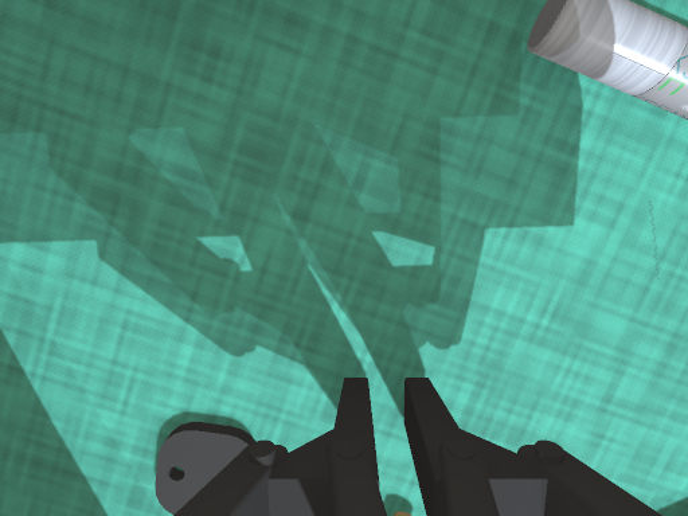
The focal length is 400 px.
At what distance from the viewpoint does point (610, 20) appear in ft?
0.25

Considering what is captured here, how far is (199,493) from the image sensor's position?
60 mm

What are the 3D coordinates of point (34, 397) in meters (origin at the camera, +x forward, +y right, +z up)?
(0.100, -0.078, -0.035)

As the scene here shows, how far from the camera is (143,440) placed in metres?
0.10

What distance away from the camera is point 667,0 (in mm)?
89

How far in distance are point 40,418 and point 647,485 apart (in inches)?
6.33

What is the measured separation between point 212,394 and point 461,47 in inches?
4.02

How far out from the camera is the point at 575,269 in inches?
3.86

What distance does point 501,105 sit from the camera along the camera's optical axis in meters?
0.09

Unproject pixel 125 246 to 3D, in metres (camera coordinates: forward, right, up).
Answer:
(0.095, -0.052, 0.003)

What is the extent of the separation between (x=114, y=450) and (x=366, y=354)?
0.07m

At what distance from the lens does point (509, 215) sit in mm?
96

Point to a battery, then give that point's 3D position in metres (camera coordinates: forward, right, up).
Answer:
[617,47], at (0.078, 0.053, 0.041)

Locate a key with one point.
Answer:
[195, 460]

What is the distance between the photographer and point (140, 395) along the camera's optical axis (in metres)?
0.10
